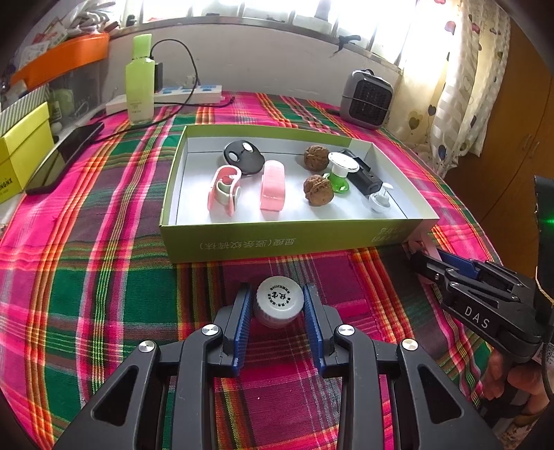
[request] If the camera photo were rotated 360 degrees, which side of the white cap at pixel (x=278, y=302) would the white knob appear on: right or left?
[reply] Right
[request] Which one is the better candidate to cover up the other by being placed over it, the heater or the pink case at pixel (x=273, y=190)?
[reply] The heater
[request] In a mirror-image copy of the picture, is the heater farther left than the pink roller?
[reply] Yes
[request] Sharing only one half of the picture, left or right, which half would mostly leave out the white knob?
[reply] Left
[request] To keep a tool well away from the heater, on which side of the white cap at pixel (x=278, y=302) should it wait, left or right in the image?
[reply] Left
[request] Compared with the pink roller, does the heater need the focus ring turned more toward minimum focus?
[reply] No
